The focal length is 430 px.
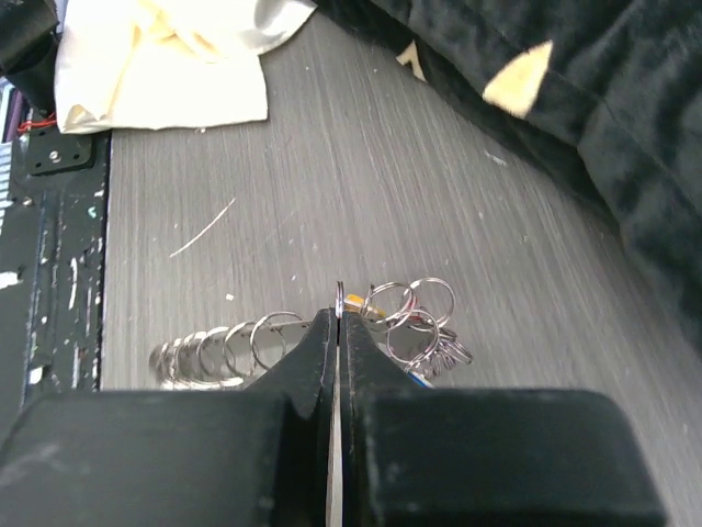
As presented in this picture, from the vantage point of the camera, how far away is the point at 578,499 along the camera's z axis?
30mm

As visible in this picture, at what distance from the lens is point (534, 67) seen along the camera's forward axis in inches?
11.32

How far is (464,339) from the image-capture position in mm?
341

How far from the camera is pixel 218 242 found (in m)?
0.394

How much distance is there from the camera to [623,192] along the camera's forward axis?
270 mm

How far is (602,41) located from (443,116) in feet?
0.573

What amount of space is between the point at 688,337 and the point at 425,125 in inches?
10.95

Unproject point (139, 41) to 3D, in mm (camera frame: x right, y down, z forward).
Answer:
(-229, -254, 476)

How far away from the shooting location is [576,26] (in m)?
0.263

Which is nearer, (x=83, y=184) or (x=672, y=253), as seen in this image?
(x=672, y=253)

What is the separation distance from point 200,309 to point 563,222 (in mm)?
322

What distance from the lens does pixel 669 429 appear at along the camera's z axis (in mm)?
304

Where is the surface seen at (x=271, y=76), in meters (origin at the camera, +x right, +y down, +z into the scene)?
(-0.079, -0.206, 0.461)

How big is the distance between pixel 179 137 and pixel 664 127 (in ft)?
1.342

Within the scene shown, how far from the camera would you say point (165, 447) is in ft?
0.104

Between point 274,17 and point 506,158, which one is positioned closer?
point 506,158

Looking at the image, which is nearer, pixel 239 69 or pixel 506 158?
pixel 506 158

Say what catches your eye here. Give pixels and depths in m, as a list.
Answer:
- coil (214, 351): 0.357 m
